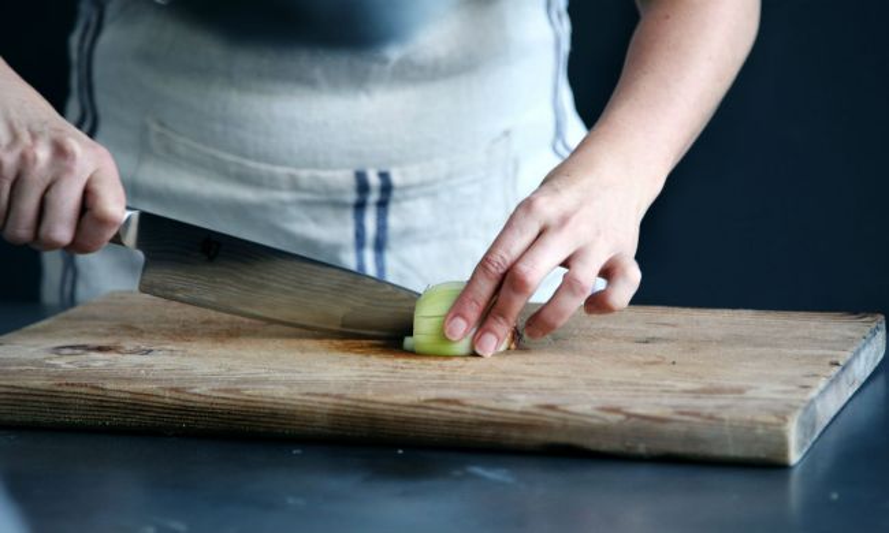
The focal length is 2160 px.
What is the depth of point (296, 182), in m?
1.637
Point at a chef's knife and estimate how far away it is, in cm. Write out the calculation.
Position in the image: (260, 279)
Edge pixels: (112, 241), (410, 320)
Apparent size = √((410 − 112)² + (320 − 241)²) = 308 px
Physical size ≈ 20.8 cm
Distance from the camera = focal length × physical size ÷ apparent size = 2160 × 20.8 ÷ 308 = 145.9 cm
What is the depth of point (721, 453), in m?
1.230
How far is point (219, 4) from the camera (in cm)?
161.2
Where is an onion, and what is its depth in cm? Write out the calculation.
Position in the image: (435, 324)
Edge pixels: (413, 312), (513, 347)
Apparent size = √((513 − 413)² + (347 − 312)²) = 106 px
Physical size ≈ 6.9 cm
Distance from the camera = focal length × physical size ÷ apparent size = 2160 × 6.9 ÷ 106 = 140.6 cm
